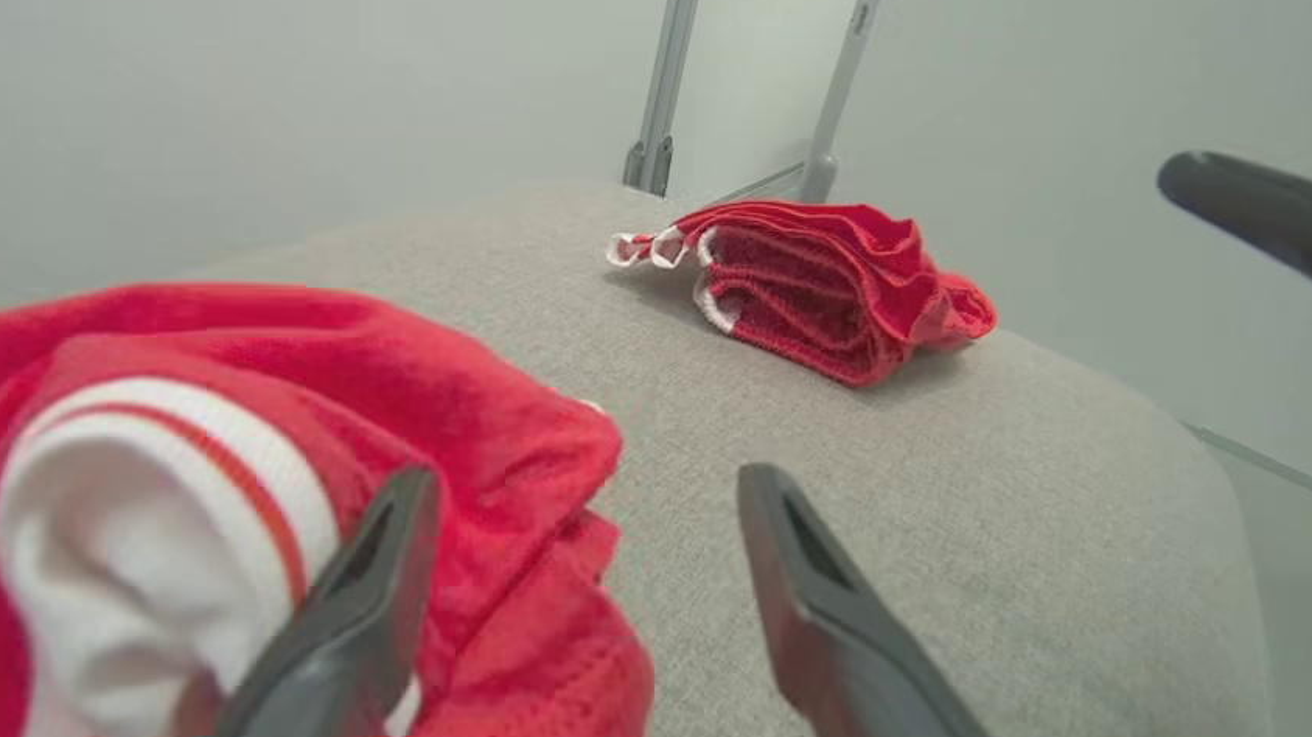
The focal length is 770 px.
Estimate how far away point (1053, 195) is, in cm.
106.5
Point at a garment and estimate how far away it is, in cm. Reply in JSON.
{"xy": [823, 285], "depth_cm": 35.4}
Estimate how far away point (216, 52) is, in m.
0.615
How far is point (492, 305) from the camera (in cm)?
36.5
